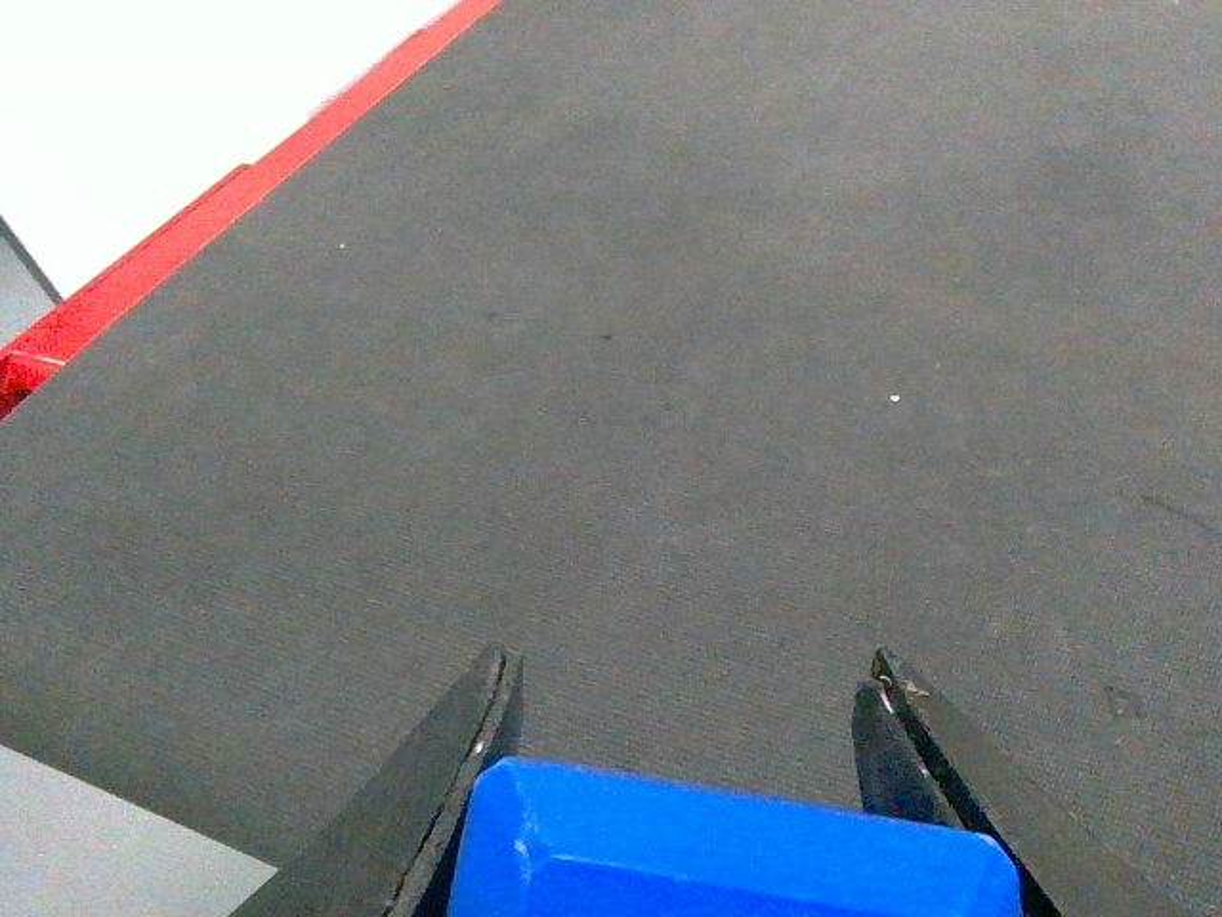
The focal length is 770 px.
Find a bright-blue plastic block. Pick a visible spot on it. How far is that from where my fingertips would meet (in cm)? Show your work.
Where the fingertips would meet: pixel (692, 648), depth ≈ 10.0 cm
Bright-blue plastic block: pixel (562, 841), depth ≈ 6.1 cm
Ahead = object depth − fingertip depth = 6.1 − 10.0 = -3.9 cm
Right of the fingertips ≈ -1.4 cm
Down from the fingertips ≈ 0.7 cm
Distance = √(ahead² + right² + down²) = √((-3.9)² + (-1.4)² + 0.7²) = 4.2 cm
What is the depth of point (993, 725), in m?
0.268
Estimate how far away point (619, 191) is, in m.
0.519
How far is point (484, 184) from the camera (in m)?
0.535
